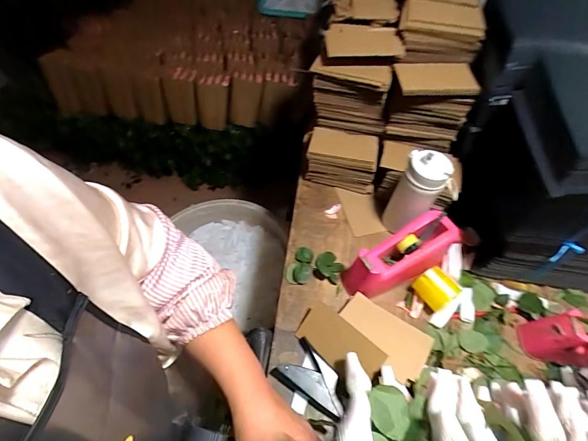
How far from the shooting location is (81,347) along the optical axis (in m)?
0.24

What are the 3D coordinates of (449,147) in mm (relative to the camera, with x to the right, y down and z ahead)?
(325, -154, 685)

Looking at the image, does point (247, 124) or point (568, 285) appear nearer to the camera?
point (568, 285)

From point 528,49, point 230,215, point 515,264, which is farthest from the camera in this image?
point 230,215

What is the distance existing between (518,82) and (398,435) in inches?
21.66

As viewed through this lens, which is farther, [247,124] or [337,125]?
[247,124]

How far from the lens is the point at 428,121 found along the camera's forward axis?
0.65 m

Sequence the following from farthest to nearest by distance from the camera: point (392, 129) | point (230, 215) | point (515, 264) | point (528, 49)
point (230, 215) > point (392, 129) > point (515, 264) > point (528, 49)

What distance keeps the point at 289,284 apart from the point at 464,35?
1.855 feet

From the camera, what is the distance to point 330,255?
0.64m

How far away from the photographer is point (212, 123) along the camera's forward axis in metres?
1.59

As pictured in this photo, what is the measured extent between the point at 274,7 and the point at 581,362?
250.1cm

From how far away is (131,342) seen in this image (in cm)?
29.9

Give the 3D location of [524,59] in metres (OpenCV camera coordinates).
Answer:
(0.352, -0.246, 0.500)

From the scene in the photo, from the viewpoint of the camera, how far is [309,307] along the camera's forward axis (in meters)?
0.59

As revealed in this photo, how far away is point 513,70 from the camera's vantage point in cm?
51.4

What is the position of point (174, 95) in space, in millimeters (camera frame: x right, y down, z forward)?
(-570, -595, 1560)

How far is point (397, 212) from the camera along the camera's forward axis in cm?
67.5

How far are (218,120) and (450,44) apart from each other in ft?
3.83

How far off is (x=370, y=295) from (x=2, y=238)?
51.3 cm

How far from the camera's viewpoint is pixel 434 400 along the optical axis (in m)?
0.41

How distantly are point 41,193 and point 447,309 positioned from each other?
0.60 m

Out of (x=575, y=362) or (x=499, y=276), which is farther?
(x=499, y=276)
